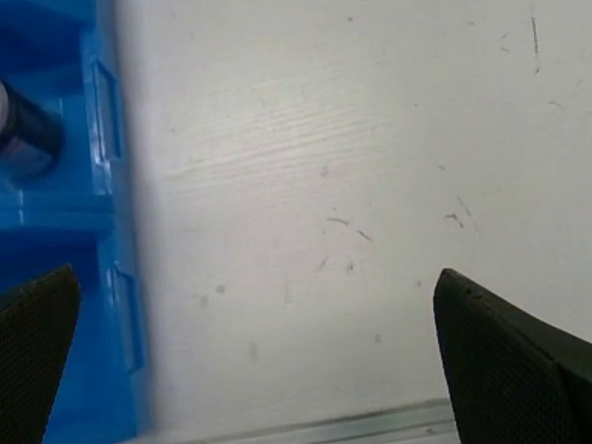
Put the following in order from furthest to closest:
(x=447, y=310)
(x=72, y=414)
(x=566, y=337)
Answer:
1. (x=72, y=414)
2. (x=447, y=310)
3. (x=566, y=337)

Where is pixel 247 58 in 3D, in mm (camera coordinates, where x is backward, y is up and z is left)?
(-475, 130, 39)

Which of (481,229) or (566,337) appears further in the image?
(481,229)

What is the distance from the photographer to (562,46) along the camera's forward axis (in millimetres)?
459

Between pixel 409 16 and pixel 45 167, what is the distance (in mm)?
311

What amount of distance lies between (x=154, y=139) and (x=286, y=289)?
0.517 feet

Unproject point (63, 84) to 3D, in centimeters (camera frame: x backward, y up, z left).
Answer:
(-48.1, 11.2, 19.0)

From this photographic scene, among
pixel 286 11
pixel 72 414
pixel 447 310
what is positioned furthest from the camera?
pixel 286 11

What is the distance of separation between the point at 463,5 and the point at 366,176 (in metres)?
0.16

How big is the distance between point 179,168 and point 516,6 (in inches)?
11.47

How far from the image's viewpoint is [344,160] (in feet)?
1.51

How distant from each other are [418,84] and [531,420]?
39.7 cm

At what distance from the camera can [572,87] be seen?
45.4 centimetres

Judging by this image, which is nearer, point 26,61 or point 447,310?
point 447,310

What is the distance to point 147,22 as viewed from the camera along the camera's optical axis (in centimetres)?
48.5

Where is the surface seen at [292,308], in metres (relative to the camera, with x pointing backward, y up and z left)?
(-0.448, -0.065, 0.003)

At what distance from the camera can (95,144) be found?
41.7 cm

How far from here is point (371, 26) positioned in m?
0.47

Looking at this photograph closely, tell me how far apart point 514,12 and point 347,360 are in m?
0.30

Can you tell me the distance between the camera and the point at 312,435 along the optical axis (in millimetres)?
437

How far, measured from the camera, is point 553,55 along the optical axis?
458mm

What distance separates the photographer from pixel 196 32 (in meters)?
0.48

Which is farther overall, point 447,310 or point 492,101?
point 492,101
